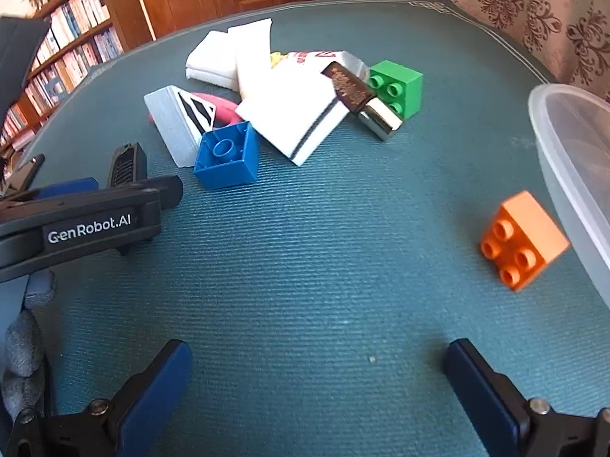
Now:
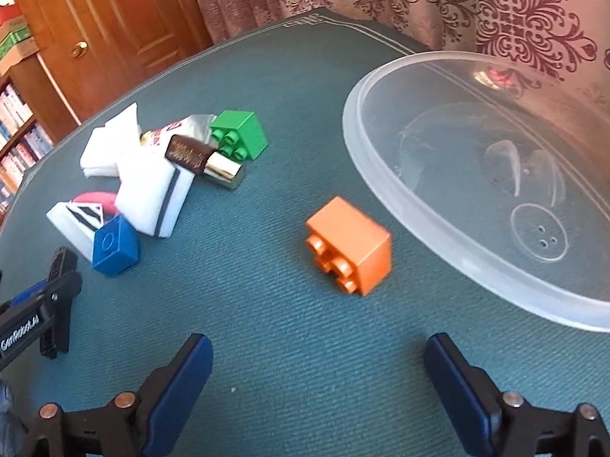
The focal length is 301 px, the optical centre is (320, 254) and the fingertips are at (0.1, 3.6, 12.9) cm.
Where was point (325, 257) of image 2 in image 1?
[505, 243]
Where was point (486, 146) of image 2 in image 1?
[608, 192]
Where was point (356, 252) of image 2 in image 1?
[545, 249]
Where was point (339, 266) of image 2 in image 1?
[527, 257]
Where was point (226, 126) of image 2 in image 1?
[391, 75]
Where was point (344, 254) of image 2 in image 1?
[535, 247]
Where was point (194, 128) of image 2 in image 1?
[349, 65]
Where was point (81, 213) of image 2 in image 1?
[192, 106]
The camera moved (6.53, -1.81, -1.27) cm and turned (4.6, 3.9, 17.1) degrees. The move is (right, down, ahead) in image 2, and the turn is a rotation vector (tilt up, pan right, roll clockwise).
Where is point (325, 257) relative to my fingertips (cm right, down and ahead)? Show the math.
Match in image 1: (505, 243)
Lens distortion: too large to triangulate
Depth by eye ≈ 13.0 cm
Right of the camera = (x - centre x) * depth / focal length = (325 - 320) * 13.0 / 301 = 0.2 cm
Down from the camera = (y - centre y) * depth / focal length = (257 - 254) * 13.0 / 301 = 0.1 cm
From the fingertips = (right, down, depth) - fingertips = (0.2, 0.1, 13.0) - (0.1, 3.6, 12.9) = (0.1, -3.5, 0.1) cm
Would closing now pinch that exact spot? no
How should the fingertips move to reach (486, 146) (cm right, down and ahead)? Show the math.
Match in image 1: (608, 192)
Lens distortion: too large to triangulate
Depth by eye ≈ 16.6 cm
Right of the camera ≈ 10.8 cm
Down from the camera ≈ -7.1 cm
From the fingertips = (right, down, depth) - fingertips = (10.8, -7.1, 16.6) - (0.1, 3.6, 12.9) = (10.7, -10.7, 3.7) cm
Would closing now pinch that exact spot? no
